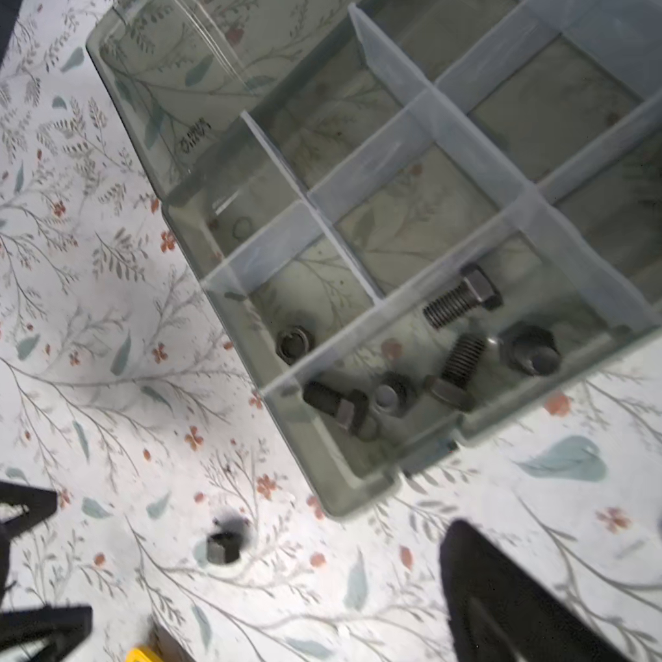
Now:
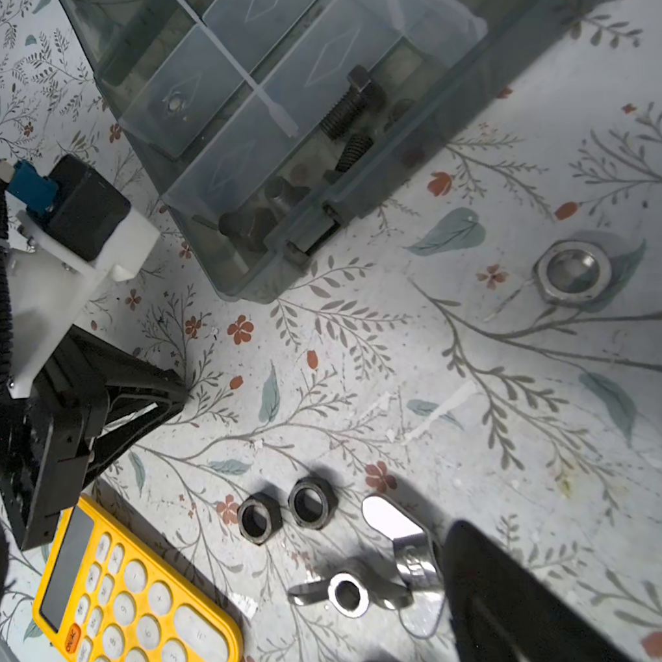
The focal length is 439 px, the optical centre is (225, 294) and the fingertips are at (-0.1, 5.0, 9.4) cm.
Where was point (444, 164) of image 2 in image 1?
[565, 387]
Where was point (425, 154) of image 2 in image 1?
[553, 386]
